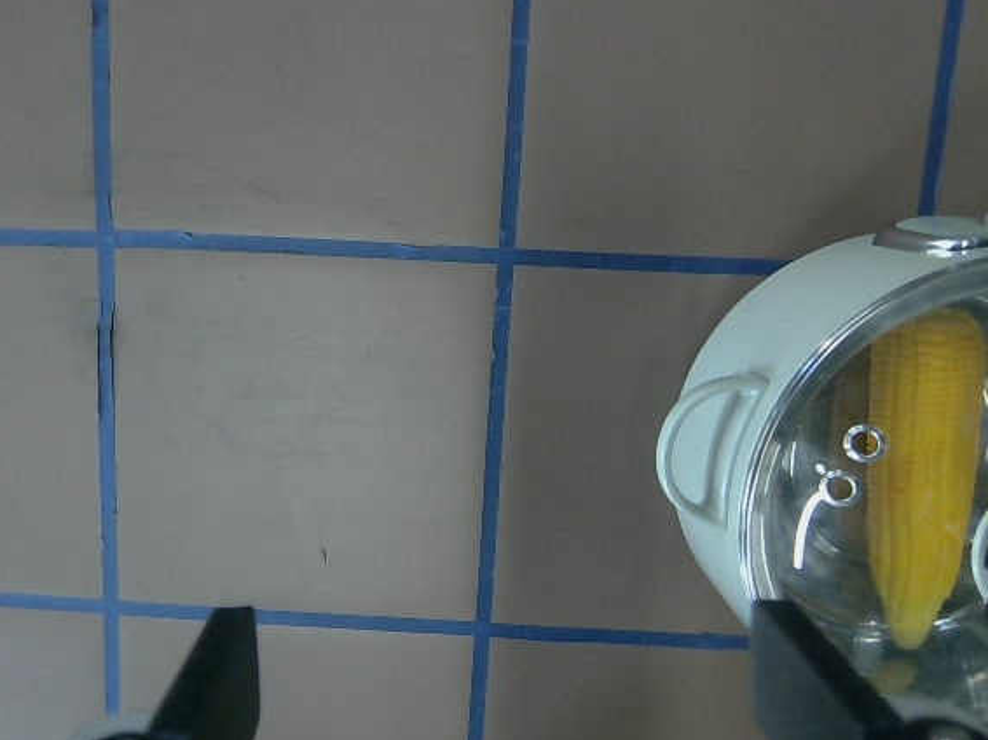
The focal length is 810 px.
Identify whether the corn is left or right of the gripper in the image.

right

Ignoring left-right and up-down, how far ahead of the fingers along the gripper's axis is the corn, in m? Leave out the unit.

0.226

